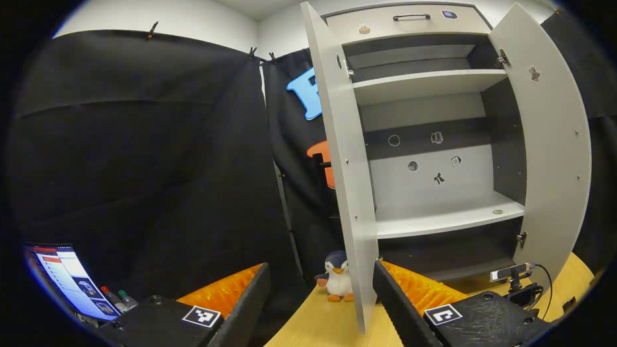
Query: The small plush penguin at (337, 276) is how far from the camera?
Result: approx. 0.717 m
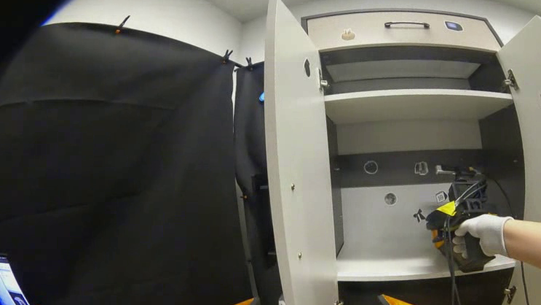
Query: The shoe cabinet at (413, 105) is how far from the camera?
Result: approx. 0.519 m
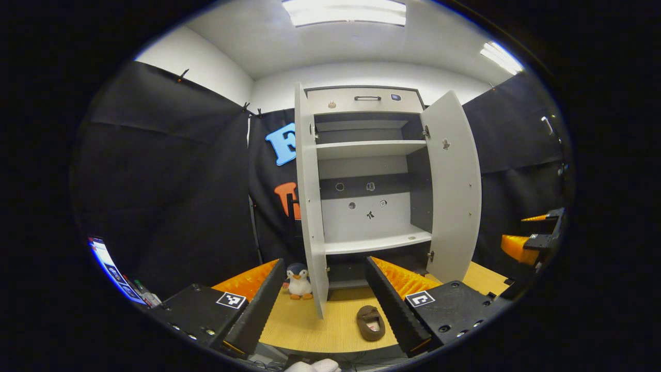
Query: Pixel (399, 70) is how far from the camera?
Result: approx. 1.550 m
